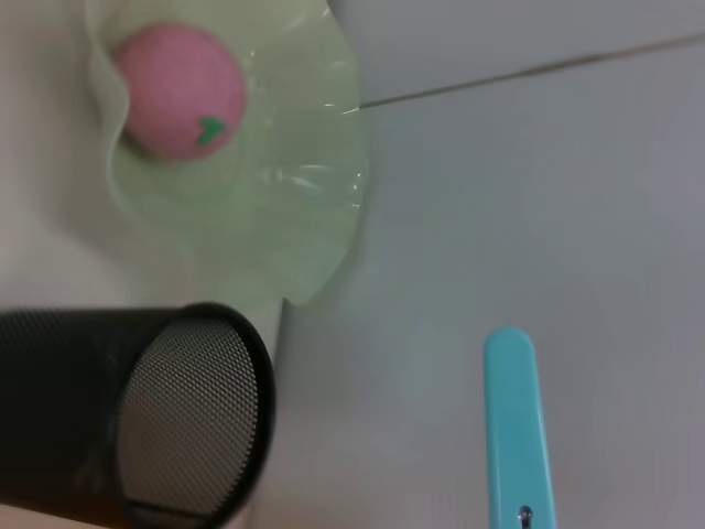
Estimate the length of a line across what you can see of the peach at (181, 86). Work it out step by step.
Real span ≈ 6.5 cm
Edge pixels: (170, 22), (195, 160)
Span in pixels = √((195 - 170)² + (160 - 22)²) = 140 px
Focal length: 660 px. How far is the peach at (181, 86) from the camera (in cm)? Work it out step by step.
Depth = focal length · real span / span in pixels = 660 · 6.5 / 140 = 30.6 cm
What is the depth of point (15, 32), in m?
0.29
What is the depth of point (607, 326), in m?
0.36
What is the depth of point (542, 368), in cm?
36.6
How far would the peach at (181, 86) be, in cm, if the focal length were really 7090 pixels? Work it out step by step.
Depth = focal length · real span / span in pixels = 7090 · 6.5 / 140 = 329.2 cm
